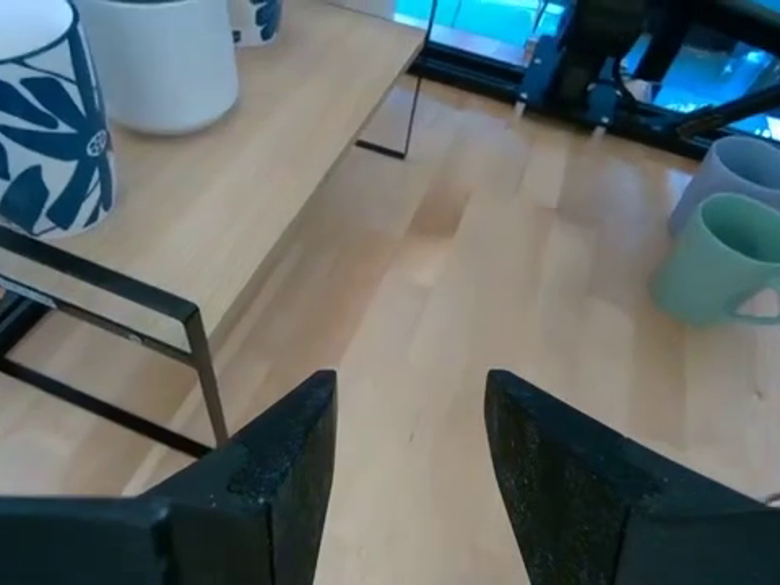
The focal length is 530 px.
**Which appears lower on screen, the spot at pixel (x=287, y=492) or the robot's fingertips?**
The spot at pixel (x=287, y=492) is lower in the picture.

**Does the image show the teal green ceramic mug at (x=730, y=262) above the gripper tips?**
Yes.

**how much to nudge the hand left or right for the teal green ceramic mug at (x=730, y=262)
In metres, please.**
Close to 0.30 m to the right.

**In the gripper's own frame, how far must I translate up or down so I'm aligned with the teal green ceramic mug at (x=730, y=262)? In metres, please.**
It's 0.07 m down.

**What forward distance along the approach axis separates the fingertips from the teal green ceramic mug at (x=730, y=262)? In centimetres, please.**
Approx. 32 cm.

